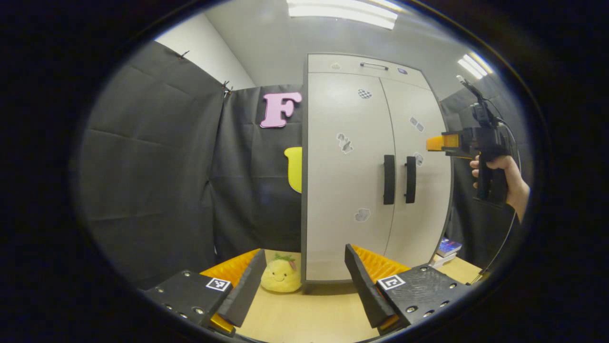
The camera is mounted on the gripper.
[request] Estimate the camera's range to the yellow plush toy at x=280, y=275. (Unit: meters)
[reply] 0.458 meters
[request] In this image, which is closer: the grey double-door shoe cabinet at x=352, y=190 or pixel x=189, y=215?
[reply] the grey double-door shoe cabinet at x=352, y=190
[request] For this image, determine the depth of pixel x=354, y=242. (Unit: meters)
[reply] 0.404 meters
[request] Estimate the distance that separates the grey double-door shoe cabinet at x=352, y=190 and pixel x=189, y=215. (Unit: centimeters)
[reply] 85.6 centimeters
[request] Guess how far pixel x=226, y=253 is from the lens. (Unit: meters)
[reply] 0.882 meters
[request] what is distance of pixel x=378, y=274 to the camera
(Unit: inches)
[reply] 3.1 inches
